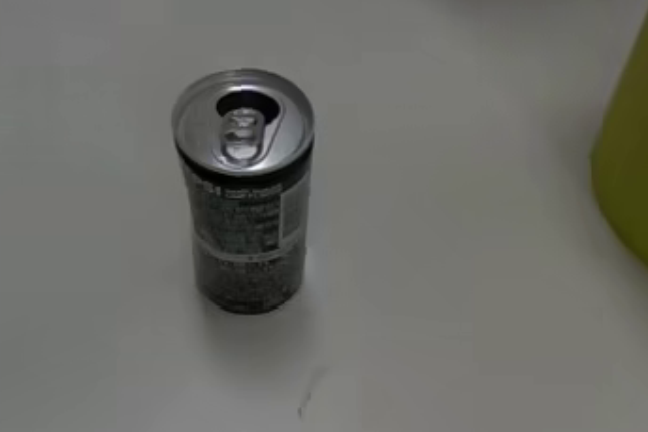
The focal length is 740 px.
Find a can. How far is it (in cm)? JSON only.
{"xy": [245, 189], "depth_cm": 26.5}
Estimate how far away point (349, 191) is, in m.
0.387
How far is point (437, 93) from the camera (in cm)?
42.9
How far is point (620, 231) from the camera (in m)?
0.384
